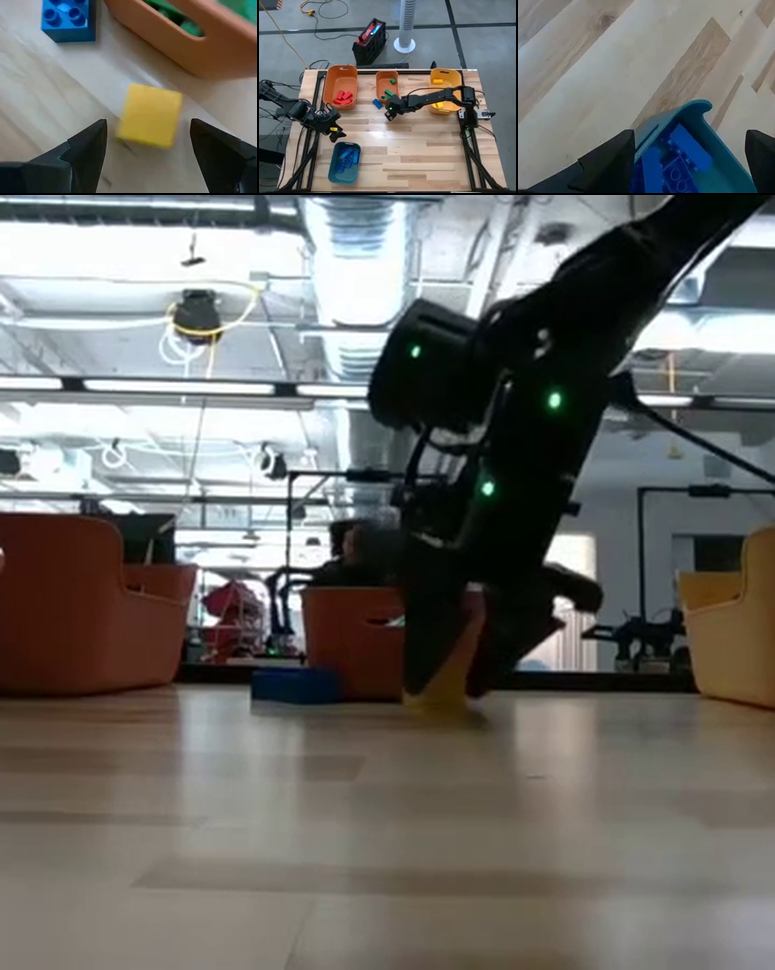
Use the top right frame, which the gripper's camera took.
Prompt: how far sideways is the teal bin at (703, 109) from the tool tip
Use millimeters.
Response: Right 27 mm

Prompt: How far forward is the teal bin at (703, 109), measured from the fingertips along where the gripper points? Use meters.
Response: 0.124 m

